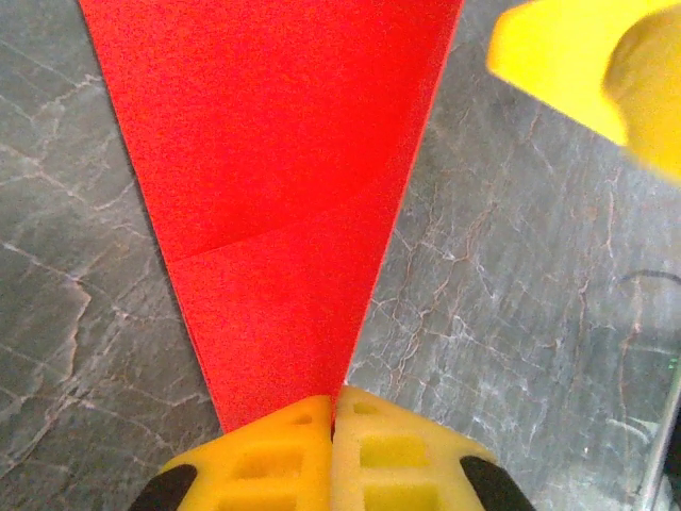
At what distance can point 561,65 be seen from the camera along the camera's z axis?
0.120 m

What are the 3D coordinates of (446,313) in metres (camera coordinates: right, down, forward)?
(0.040, 0.021, 0.153)

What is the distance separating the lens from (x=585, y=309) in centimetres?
22.2

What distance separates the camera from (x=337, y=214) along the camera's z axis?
11.9 centimetres

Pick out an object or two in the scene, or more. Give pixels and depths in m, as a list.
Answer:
- red paper [279, 160]: 0.108 m

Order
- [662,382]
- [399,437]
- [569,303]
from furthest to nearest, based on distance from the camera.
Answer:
[662,382] → [569,303] → [399,437]

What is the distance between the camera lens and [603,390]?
232 millimetres

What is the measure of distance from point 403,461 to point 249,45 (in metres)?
0.100

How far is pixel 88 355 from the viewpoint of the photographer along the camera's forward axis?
8.4 centimetres

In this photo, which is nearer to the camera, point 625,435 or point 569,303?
point 569,303

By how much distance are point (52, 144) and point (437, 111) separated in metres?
0.122

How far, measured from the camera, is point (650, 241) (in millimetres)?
288

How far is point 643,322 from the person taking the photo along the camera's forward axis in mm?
273

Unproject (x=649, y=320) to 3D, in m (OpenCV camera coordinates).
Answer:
(0.212, 0.044, 0.280)

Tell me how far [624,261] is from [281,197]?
24.4 centimetres

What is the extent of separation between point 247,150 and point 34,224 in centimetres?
4.7

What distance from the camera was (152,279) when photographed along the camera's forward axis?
0.092m

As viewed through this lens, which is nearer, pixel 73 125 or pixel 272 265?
pixel 73 125
